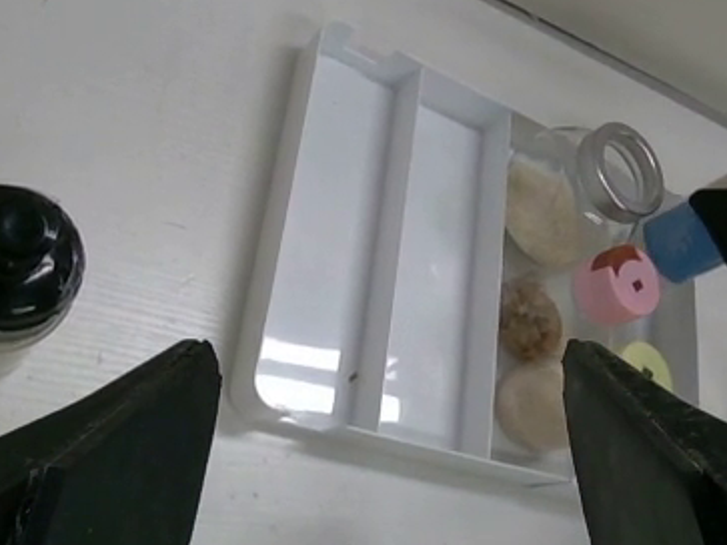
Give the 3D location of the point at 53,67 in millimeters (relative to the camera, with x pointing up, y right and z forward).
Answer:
(113, -171, 444)

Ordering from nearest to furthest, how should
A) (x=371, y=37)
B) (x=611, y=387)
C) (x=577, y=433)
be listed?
(x=611, y=387), (x=577, y=433), (x=371, y=37)

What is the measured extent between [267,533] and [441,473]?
0.123 metres

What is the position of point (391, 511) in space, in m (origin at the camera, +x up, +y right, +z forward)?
(-0.144, 0.018, 0.472)

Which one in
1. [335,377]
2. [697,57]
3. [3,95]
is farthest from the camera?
[697,57]

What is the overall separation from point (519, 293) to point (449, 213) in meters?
0.077

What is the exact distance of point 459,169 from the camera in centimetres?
57.9

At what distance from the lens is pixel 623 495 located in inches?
4.20

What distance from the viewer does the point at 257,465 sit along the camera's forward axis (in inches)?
17.26

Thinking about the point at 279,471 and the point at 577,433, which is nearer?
the point at 577,433

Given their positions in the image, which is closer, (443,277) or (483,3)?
(443,277)

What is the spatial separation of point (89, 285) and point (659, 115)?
1.855 feet

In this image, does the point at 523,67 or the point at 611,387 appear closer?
the point at 611,387

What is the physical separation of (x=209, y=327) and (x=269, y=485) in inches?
3.70

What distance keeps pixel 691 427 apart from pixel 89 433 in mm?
75

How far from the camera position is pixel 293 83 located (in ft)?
1.721

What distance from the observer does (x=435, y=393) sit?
510 mm

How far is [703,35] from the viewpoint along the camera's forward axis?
719 millimetres

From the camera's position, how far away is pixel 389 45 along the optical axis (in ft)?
1.913

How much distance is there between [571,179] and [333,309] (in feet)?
0.602

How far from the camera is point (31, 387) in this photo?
1.284 ft

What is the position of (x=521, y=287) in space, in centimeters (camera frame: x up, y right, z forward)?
(-1.1, 11.6, 56.6)

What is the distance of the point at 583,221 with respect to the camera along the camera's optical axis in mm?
532
